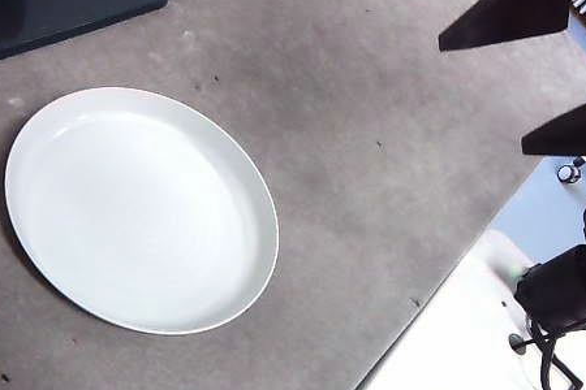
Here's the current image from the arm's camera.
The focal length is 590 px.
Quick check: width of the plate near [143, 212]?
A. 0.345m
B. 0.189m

B. 0.189m

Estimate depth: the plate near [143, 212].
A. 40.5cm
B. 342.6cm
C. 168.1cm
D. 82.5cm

A. 40.5cm

